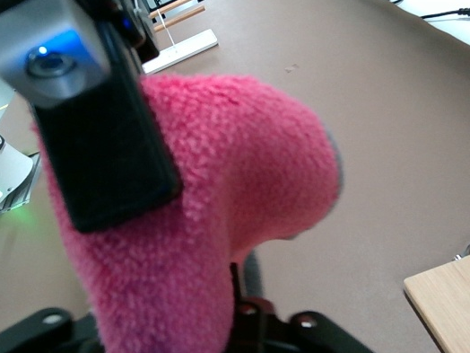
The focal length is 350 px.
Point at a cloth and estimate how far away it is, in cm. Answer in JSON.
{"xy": [256, 158], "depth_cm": 9.2}
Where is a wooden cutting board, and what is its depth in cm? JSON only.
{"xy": [454, 295], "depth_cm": 34.6}
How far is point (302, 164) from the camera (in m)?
0.10
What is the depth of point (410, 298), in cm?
36.3
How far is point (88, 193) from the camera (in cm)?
8.0
